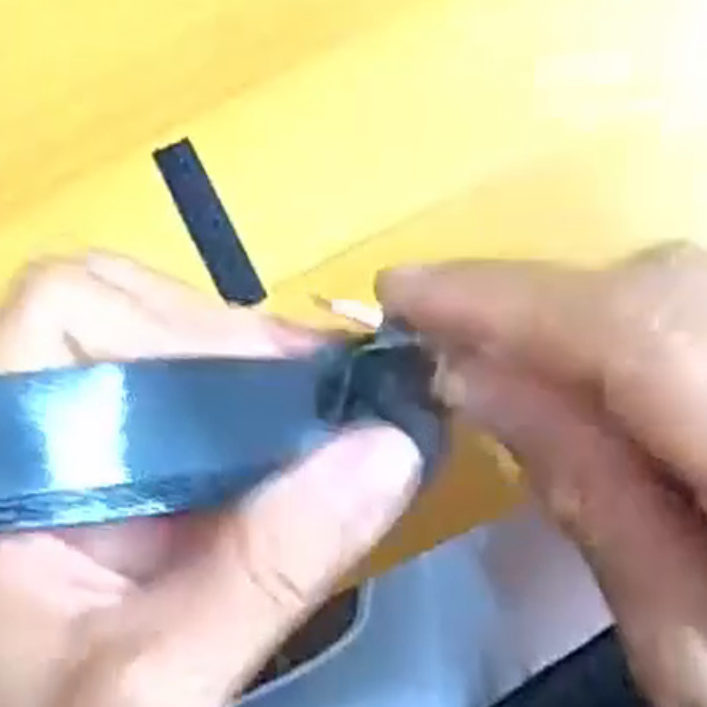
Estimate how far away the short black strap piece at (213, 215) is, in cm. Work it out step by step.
Edge pixels: (169, 144), (249, 305)
Actual span ≈ 4.7 cm
Apparent span = √((249 − 169)² + (305 − 144)²) = 180 px
Focal length ≈ 1130 px
Depth = focal length × actual span ÷ apparent span = 1130 × 4.7 ÷ 180 = 29.5 cm
